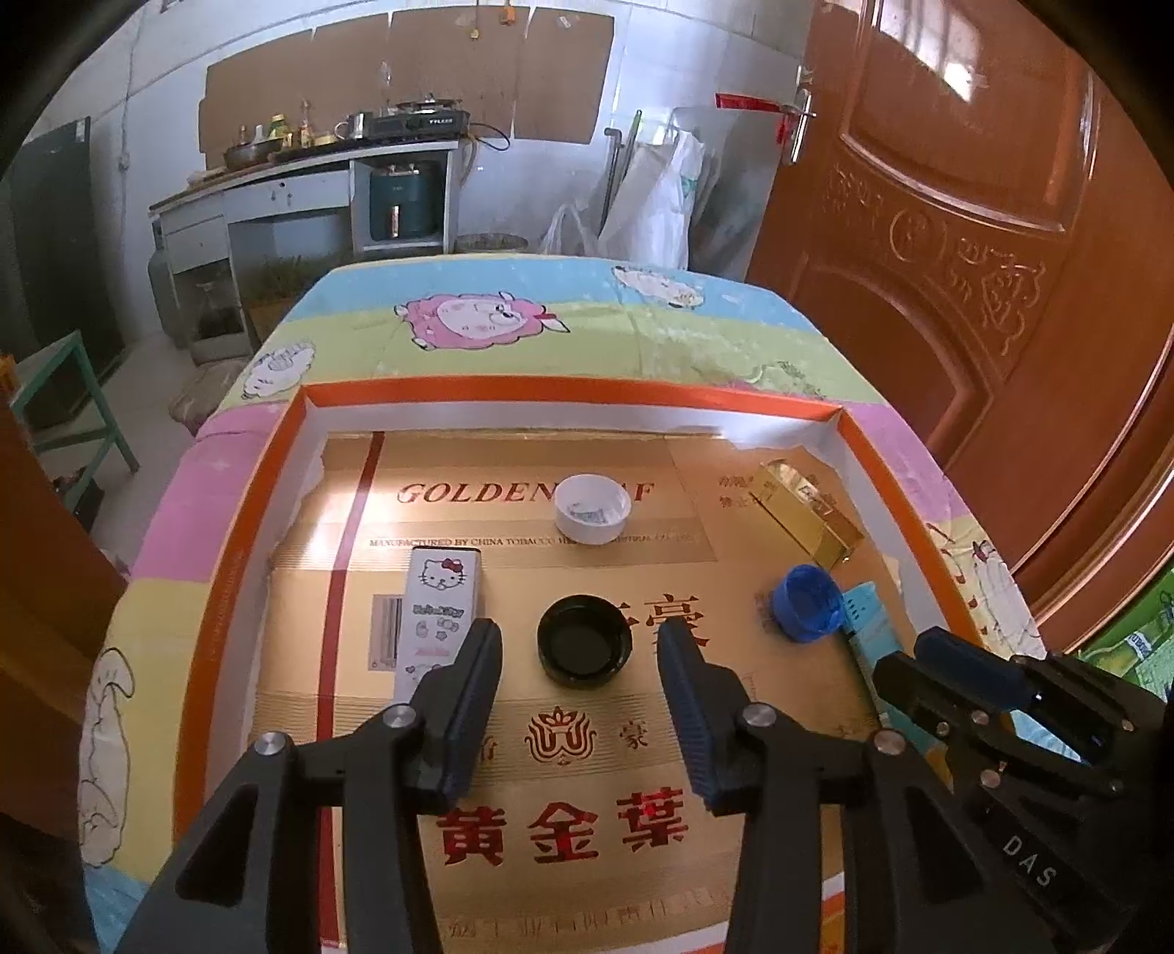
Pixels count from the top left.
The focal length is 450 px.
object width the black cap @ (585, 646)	0.030 m
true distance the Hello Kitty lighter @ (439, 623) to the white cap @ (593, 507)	0.074 m
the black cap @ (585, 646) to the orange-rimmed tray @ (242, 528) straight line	0.132 m
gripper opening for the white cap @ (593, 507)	0.030 m
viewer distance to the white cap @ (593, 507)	0.176 m
